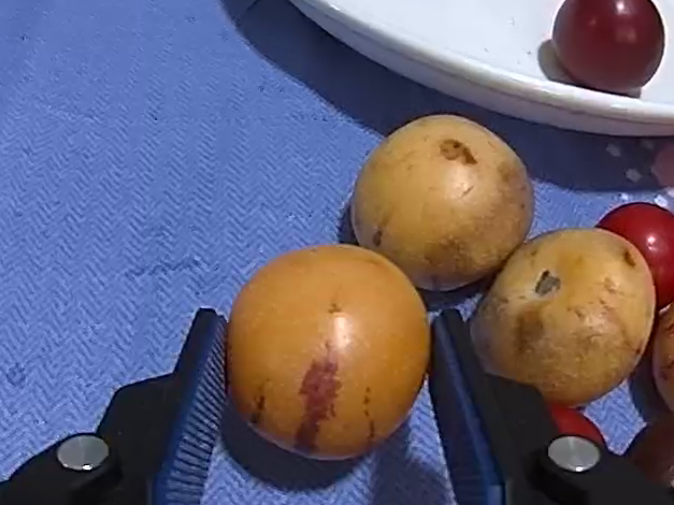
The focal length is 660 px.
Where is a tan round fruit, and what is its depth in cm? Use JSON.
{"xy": [326, 329], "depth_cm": 10.8}
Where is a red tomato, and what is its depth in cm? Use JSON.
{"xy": [648, 227], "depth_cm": 15.6}
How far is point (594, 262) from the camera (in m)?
0.135
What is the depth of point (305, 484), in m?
0.129
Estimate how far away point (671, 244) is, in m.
0.152
